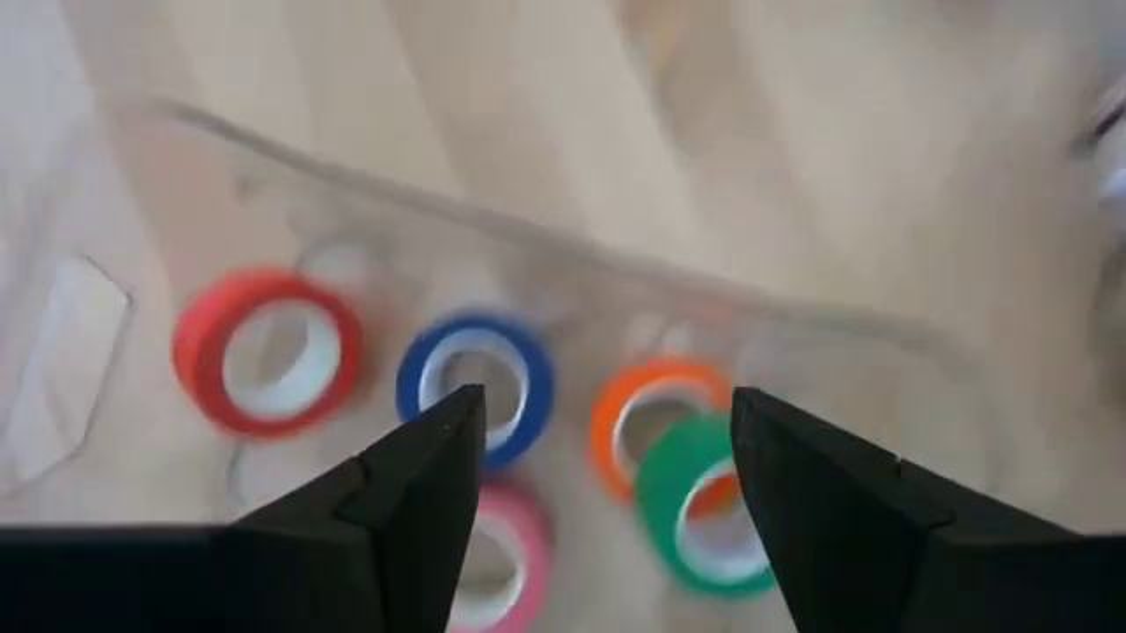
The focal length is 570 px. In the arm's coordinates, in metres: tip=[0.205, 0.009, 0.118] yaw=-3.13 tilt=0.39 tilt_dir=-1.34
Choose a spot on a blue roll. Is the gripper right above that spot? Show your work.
Blue roll: pixel (532, 373)
Where the gripper would land: (613, 364)
Error right in the picture ~ -0.030 m
Error up in the picture ~ -0.002 m
Picture right, in the arm's axes = (cos(yaw), sin(yaw)) = (cos(-3.13), sin(-3.13)) = (-1.000, -0.012)
Picture up, in the arm's axes = (-sin(yaw), cos(yaw)) = (0.012, -1.000)
Move = error right * picture right + error up * picture up = -0.030 * (-1.000, -0.012) + (-0.002) * (0.012, -1.000) = (0.030, 0.002) m
Goal = tip + move = (0.205, 0.009) + (0.030, 0.002) = (0.235, 0.011) m
Length of the move = sqrt(0.030**2 + 0.002**2) = 0.030 m
Lined up (within 0.02 m)? 0.030 >= 0.02, so no
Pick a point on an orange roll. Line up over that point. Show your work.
Orange roll: pixel (650, 419)
Where the gripper would land: (613, 364)
Error right in the picture ~ 0.015 m
Error up in the picture ~ -0.020 m
Picture right, in the arm's axes = (cos(yaw), sin(yaw)) = (cos(-3.13), sin(-3.13)) = (-1.000, -0.012)
Picture up, in the arm's axes = (-sin(yaw), cos(yaw)) = (0.012, -1.000)
Move = error right * picture right + error up * picture up = 0.015 * (-1.000, -0.012) + (-0.020) * (0.012, -1.000) = (-0.015, 0.020) m
Goal = tip + move = (0.205, 0.009) + (-0.015, 0.020) = (0.190, 0.029) m
Length of the move = sqrt((-0.015)**2 + 0.020**2) = 0.025 m
Already lined up (within 0.02 m)? 0.025 >= 0.02, so no
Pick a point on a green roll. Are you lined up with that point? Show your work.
Green roll: pixel (704, 498)
Where the gripper would land: (613, 364)
Error right in the picture ~ 0.031 m
Error up in the picture ~ -0.043 m
Picture right, in the arm's axes = (cos(yaw), sin(yaw)) = (cos(-3.13), sin(-3.13)) = (-1.000, -0.012)
Picture up, in the arm's axes = (-sin(yaw), cos(yaw)) = (0.012, -1.000)
Move = error right * picture right + error up * picture up = 0.031 * (-1.000, -0.012) + (-0.043) * (0.012, -1.000) = (-0.032, 0.043) m
Goal = tip + move = (0.205, 0.009) + (-0.032, 0.043) = (0.173, 0.052) m
Length of the move = sqrt((-0.032)**2 + 0.043**2) = 0.054 m
Lined up (within 0.02 m)? 0.054 >= 0.02, so no
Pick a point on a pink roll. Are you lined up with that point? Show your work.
Pink roll: pixel (489, 549)
Where the gripper would land: (613, 364)
Error right in the picture ~ -0.052 m
Error up in the picture ~ -0.079 m
Picture right, in the arm's axes = (cos(yaw), sin(yaw)) = (cos(-3.13), sin(-3.13)) = (-1.000, -0.012)
Picture up, in the arm's axes = (-sin(yaw), cos(yaw)) = (0.012, -1.000)
Move = error right * picture right + error up * picture up = -0.052 * (-1.000, -0.012) + (-0.079) * (0.012, -1.000) = (0.051, 0.080) m
Goal = tip + move = (0.205, 0.009) + (0.051, 0.080) = (0.256, 0.089) m
Length of the move = sqrt(0.051**2 + 0.080**2) = 0.095 m
Lined up (within 0.02 m)? 0.095 >= 0.02, so no
